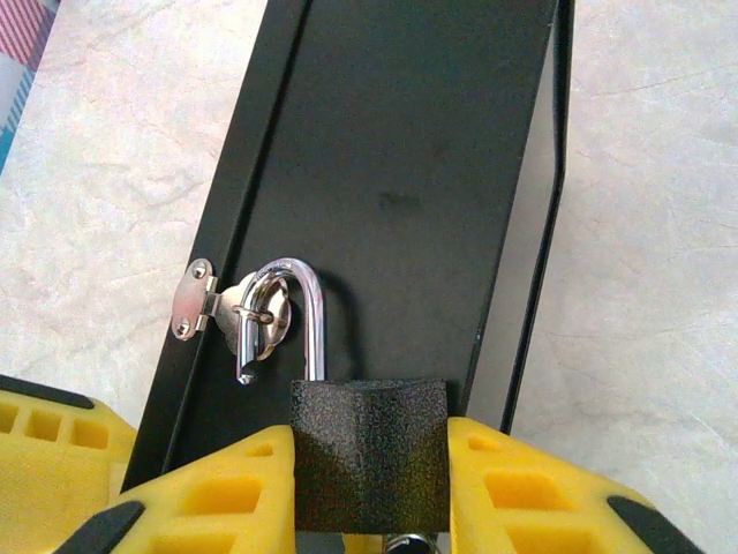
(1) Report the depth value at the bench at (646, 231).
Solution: 9.5 inches
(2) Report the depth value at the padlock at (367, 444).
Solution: 3.5 inches
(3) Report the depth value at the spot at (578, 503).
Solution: 2.4 inches
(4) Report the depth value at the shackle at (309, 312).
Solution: 4.3 inches
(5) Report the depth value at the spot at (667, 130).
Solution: 9.8 inches
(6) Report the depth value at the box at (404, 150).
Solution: 4.7 inches
